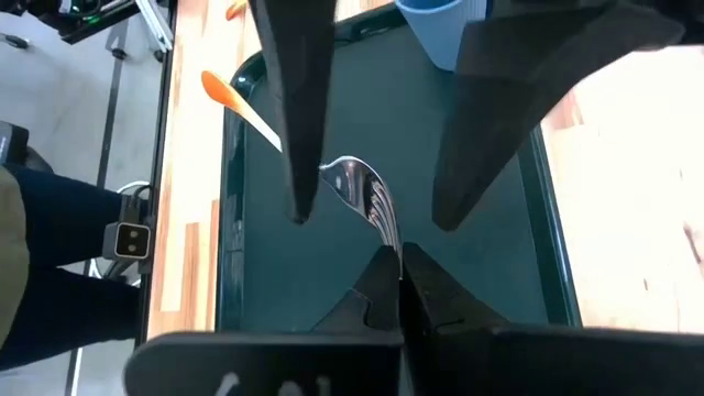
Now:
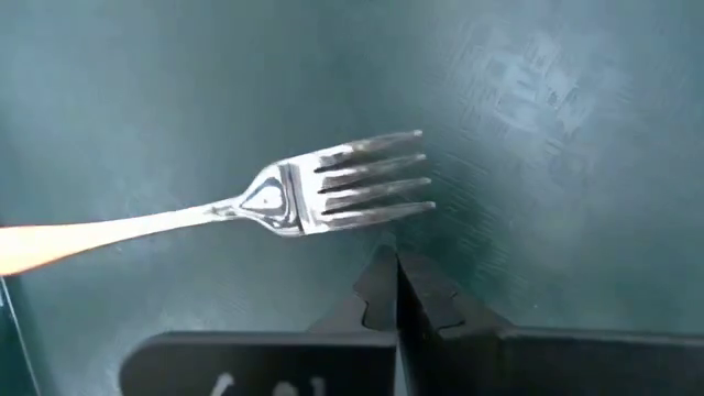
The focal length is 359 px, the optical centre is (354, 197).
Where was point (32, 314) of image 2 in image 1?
[249, 321]
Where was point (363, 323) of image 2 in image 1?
on the gripper
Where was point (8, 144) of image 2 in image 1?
[263, 252]
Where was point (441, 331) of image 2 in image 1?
on the gripper
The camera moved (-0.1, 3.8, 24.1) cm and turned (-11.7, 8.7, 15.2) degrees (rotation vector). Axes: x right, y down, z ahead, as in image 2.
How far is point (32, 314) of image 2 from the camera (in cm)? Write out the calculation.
Match in image 1: (249, 321)
Lens distortion: small
With the camera's turn undone = (249, 321) rotated by (11.7, -8.7, -15.2) degrees = (222, 278)
Disparity in x = 222 - 32 = 190 px
Pixels from centre = 222 - 354 = -132 px
Depth = (focal length * move right - pixels from centre * move ahead) / disparity = (359 * (-0.1) - (-132) * 24.1) / 190 = (-35.9 - (-3181.2)) / 190 = 3145.3 / 190 = 16.6 cm
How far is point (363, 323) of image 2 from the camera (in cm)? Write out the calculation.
Match in image 1: it moves with the camera, so can't triangulate
Estimated depth ≈ 6.1 cm
